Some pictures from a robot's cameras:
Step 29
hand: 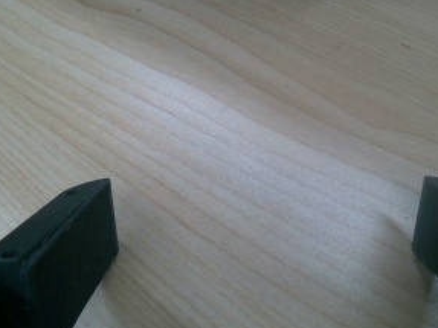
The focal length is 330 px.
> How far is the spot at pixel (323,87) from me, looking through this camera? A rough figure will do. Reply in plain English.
The estimated depth of the spot at pixel (323,87) from the camera is 136 millimeters.
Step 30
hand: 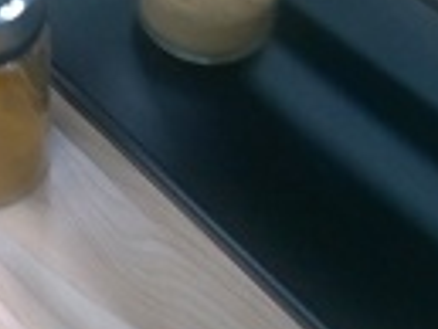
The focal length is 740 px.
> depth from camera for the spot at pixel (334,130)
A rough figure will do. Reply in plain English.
In camera coordinates, the spot at pixel (334,130) has a depth of 357 millimeters.
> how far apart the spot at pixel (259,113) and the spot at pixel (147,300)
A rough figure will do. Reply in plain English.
The distance from the spot at pixel (259,113) to the spot at pixel (147,300) is 111 millimeters.
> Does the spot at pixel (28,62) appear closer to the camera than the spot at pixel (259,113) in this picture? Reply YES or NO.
YES.
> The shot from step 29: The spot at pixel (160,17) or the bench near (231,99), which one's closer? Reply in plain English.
In the depth comparison of the bench near (231,99) and the spot at pixel (160,17), the closer one is the bench near (231,99).
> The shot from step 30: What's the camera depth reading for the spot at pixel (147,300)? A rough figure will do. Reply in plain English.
The spot at pixel (147,300) sits 289 millimeters from the camera.
